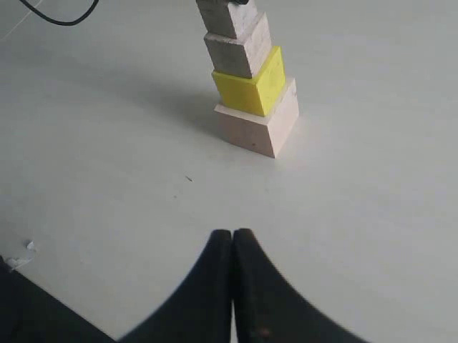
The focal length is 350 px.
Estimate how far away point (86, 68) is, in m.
0.70
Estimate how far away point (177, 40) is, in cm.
67.7
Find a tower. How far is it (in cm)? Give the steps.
Pixel: (251, 90)
Edges: (215, 82), (283, 70)
Size in the image = √((283 - 215)² + (82 - 70)²) = 69 px
True size ≈ 8.4 cm
Distance from the camera = focal length · true size / size in the image = 350 · 8.4 / 69 = 42.6 cm
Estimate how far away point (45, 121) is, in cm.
64.7
